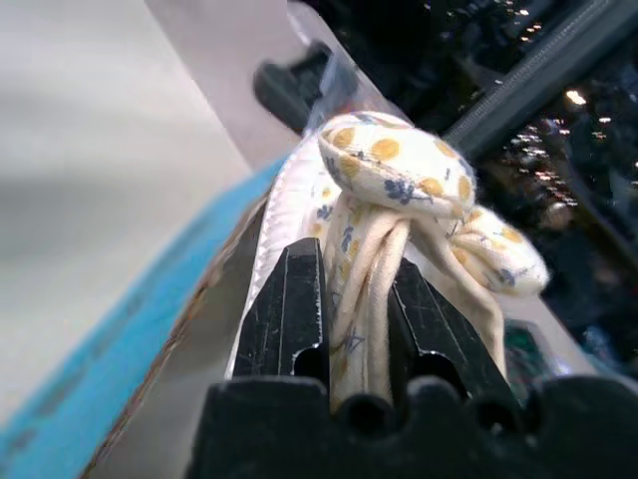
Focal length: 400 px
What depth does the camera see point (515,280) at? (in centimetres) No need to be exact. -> ~9 centimetres
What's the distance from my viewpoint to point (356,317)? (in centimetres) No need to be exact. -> ~8 centimetres
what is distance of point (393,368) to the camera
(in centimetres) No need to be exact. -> ~8 centimetres
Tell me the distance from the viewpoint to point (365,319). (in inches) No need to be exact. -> ~3 inches
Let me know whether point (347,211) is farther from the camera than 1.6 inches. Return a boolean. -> true
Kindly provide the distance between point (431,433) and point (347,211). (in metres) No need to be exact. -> ~0.05 metres
